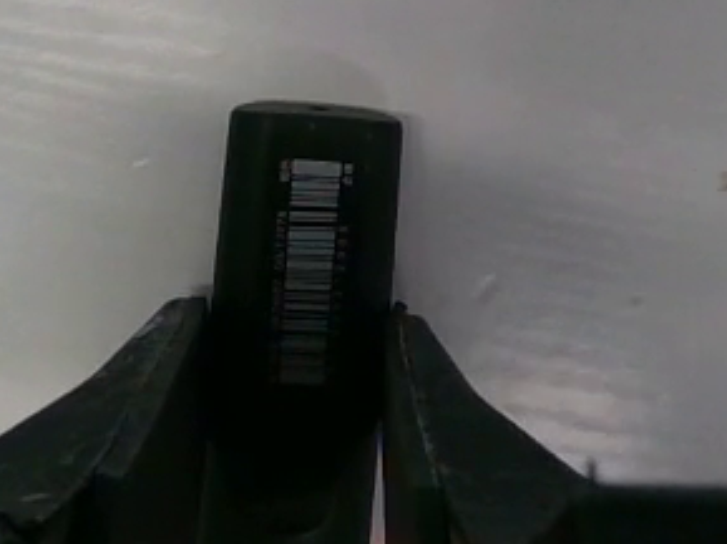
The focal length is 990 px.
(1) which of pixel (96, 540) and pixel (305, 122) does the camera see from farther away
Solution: Pixel (305, 122).
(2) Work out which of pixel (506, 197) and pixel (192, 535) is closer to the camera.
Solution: Pixel (192, 535).
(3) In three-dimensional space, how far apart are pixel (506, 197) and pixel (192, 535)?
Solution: 2.6 inches.
